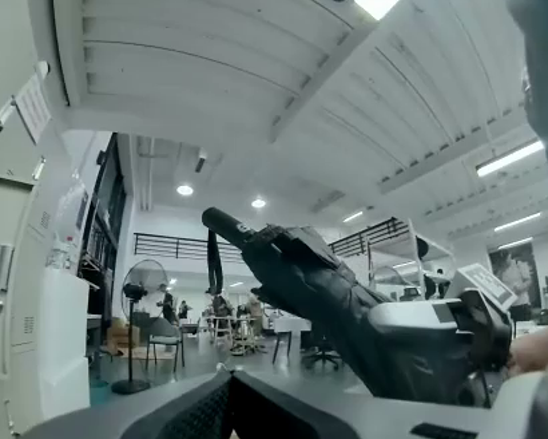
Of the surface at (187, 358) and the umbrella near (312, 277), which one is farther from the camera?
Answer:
the surface at (187, 358)
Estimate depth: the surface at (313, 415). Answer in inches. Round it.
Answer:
2 in
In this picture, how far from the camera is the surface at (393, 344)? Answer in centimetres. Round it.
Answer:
14 cm
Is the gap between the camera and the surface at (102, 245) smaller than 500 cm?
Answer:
yes
